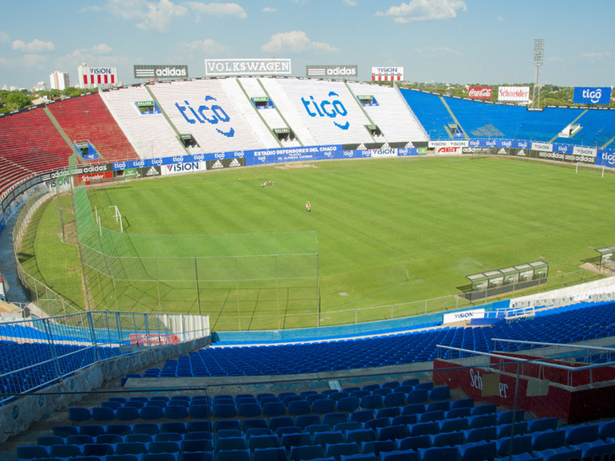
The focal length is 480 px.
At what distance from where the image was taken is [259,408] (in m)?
8.46

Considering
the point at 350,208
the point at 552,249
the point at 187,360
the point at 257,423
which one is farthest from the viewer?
the point at 350,208

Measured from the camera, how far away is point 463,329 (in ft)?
60.6

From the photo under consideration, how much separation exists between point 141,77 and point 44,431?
7596 cm

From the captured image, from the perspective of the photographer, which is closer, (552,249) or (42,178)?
(552,249)

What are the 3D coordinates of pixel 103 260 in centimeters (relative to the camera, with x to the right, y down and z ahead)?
(-999, 146, 2377)

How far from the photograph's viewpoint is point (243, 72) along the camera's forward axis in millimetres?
80073

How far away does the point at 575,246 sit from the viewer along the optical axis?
101 ft

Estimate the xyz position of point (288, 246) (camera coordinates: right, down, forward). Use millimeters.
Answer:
(-952, 818, 24036)

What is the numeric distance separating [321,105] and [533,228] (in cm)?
5102

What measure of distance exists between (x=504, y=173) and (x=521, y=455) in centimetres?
5538

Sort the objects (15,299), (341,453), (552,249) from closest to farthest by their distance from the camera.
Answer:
(341,453), (15,299), (552,249)

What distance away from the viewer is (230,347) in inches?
744

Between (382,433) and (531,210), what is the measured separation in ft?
122

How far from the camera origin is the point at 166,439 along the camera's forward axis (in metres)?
6.92

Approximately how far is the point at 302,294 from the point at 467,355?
13.1 meters

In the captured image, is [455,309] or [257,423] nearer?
[257,423]

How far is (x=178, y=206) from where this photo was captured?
4157cm

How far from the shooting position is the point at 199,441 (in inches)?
258

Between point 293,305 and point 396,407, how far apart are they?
15582 mm

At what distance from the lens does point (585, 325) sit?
16.1 meters

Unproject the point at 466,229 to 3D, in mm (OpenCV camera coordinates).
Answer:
(11482, -87, 34383)

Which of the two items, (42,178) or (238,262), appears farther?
(42,178)
